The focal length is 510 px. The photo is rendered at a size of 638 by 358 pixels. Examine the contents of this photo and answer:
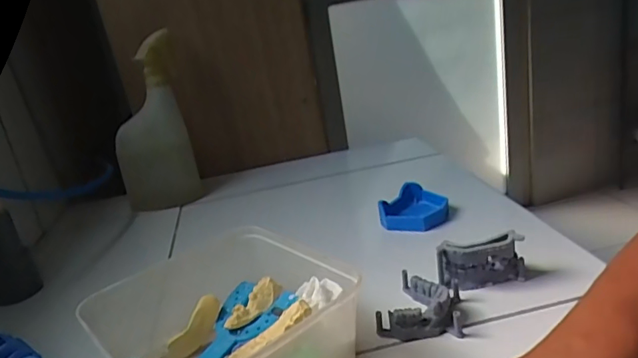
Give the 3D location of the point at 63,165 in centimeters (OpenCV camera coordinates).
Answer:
(-37.4, -2.0, 74.5)

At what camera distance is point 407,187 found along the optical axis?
0.608 meters

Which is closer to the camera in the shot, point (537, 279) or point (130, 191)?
point (537, 279)

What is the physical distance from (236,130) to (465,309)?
490 millimetres

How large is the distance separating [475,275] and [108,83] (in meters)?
0.537

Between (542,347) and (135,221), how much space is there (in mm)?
594

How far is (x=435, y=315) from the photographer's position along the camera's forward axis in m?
0.388

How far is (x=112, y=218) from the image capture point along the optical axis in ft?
2.388

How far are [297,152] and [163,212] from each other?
9.27 inches

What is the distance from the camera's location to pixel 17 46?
667 mm

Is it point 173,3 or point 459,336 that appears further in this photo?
point 173,3

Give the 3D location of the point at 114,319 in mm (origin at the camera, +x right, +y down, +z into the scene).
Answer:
(-157, 108, 389)

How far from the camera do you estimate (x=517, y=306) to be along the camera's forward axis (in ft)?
1.338

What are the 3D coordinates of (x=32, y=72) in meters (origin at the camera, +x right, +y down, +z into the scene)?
(-0.386, -0.143, 0.685)

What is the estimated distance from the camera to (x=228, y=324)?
0.393 meters

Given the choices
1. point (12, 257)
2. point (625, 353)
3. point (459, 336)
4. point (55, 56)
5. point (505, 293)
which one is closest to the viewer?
point (625, 353)

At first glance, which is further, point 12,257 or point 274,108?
point 274,108

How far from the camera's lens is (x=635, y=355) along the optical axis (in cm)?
26.5

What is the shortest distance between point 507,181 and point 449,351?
1.971 m

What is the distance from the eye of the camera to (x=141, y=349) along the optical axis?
15.78 inches

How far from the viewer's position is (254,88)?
76.3 cm

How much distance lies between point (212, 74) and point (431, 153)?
1.164 ft

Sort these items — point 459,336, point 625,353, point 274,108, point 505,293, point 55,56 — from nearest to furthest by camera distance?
point 625,353 < point 459,336 < point 505,293 < point 55,56 < point 274,108
